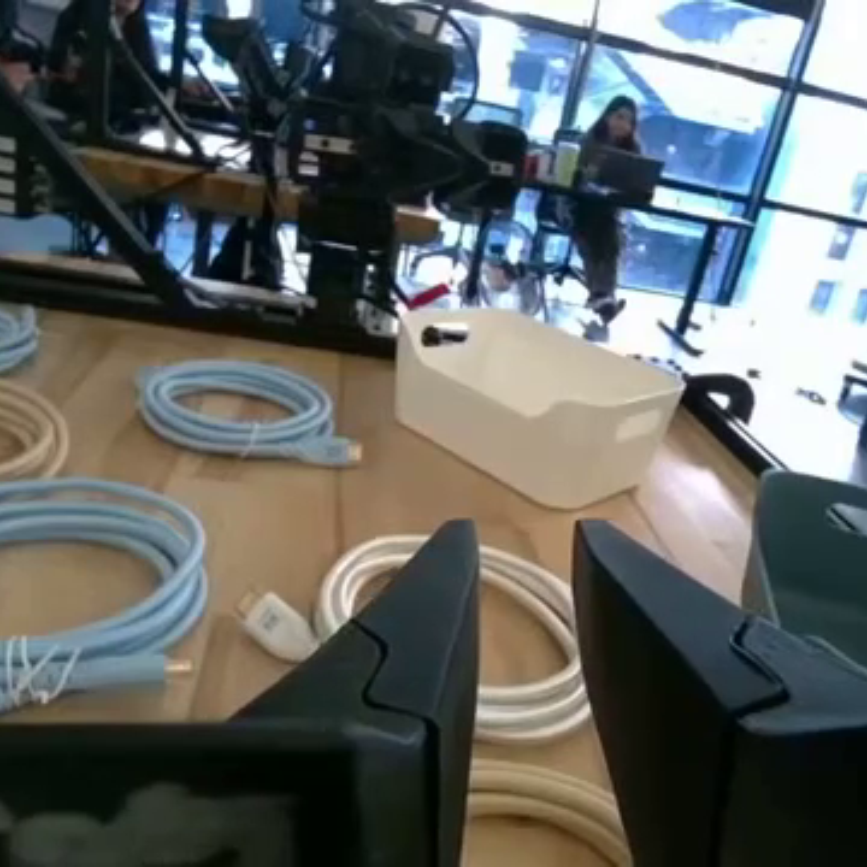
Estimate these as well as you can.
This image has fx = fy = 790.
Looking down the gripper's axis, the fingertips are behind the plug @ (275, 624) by 8.0 inches.
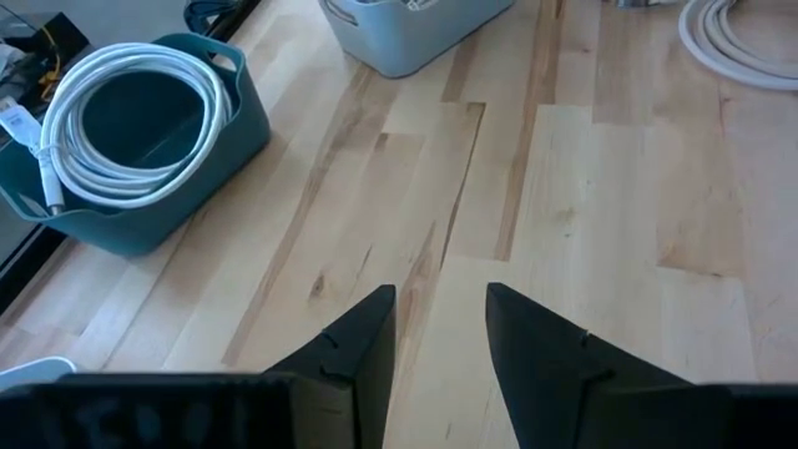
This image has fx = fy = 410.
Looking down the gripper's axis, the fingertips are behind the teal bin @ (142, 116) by 12.8 inches.
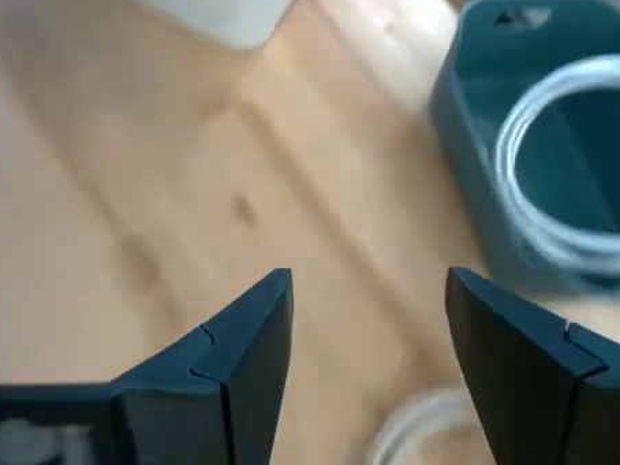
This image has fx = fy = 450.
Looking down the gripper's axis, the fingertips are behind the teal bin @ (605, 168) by 9.6 inches.
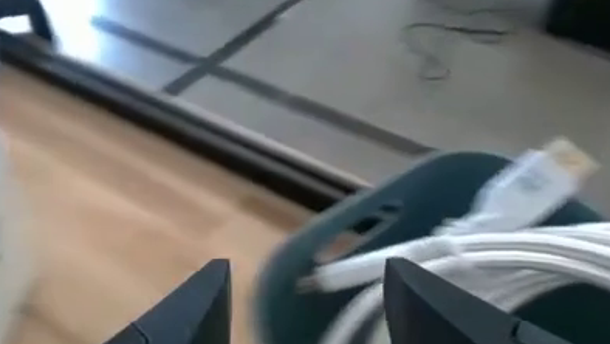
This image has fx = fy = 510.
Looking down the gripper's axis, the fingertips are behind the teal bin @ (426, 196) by 4.9 inches.
